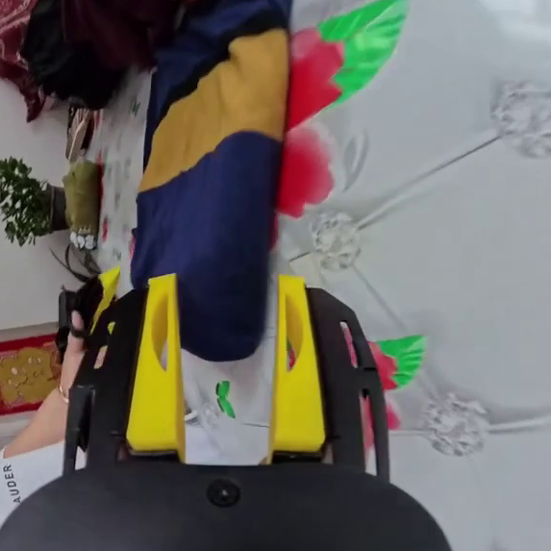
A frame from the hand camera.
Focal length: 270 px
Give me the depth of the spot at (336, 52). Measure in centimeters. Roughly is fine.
around 14 cm

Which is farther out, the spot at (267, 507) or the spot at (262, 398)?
the spot at (262, 398)

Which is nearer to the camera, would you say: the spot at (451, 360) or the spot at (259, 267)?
the spot at (451, 360)

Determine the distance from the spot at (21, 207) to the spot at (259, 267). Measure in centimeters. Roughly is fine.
around 142 cm

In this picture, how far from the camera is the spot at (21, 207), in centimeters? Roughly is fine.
around 89 cm

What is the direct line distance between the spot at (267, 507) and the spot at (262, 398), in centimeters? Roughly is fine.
around 19 cm

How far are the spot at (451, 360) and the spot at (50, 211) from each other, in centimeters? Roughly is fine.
around 150 cm

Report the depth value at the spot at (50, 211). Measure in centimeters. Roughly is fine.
around 99 cm

